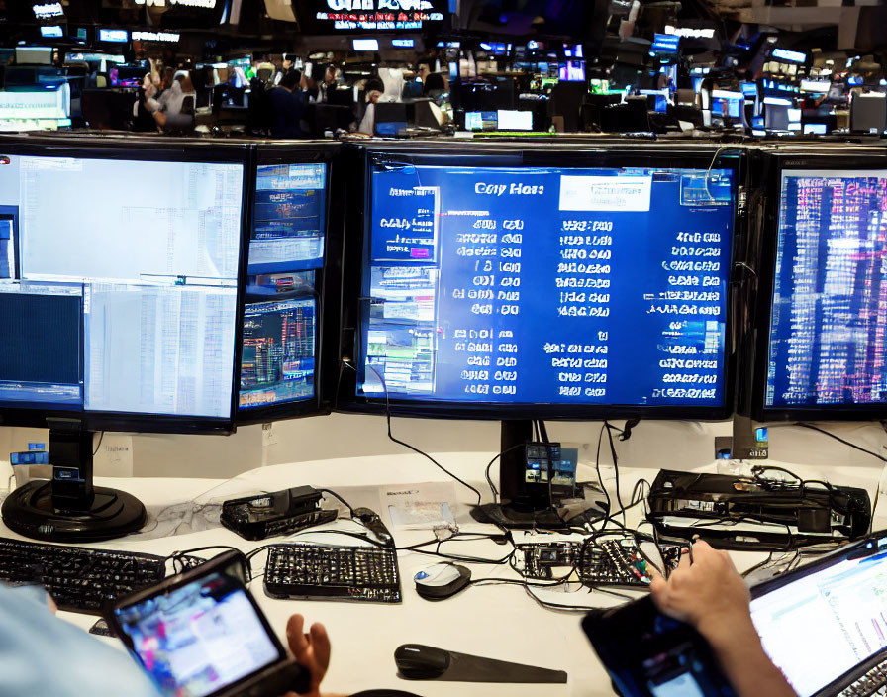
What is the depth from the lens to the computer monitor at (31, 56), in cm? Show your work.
Edges: (15, 55), (53, 55)
Actual span parallel to the image plane ≈ 32.6 cm
Span in pixels = 53 - 15 = 38 px
Focal length ≈ 910 px
Distance = focal length × actual span / span in pixels = 910 × 32.6 / 38 = 780.7 cm
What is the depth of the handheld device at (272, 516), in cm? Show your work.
Edges: (230, 530), (337, 509)
Actual span parallel to the image plane ≈ 20.4 cm
Span in pixels = √((337 - 230)² + (530 - 509)²) = 109 px
Distance = focal length × actual span / span in pixels = 910 × 20.4 / 109 = 170.3 cm
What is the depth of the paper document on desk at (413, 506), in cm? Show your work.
Edges: (381, 509), (457, 504)
Actual span parallel to the image plane ≈ 15.0 cm
Span in pixels = √((457 - 381)² + (509 - 504)²) = 76 px
Distance = focal length × actual span / span in pixels = 910 × 15.0 / 76 = 179.6 cm
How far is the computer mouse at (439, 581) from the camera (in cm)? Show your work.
Edges: (415, 589), (471, 572)
Actual span parallel to the image plane ≈ 9.5 cm
Span in pixels = √((471 - 415)² + (589 - 572)²) = 59 px
Distance = focal length × actual span / span in pixels = 910 × 9.5 / 59 = 146.5 cm
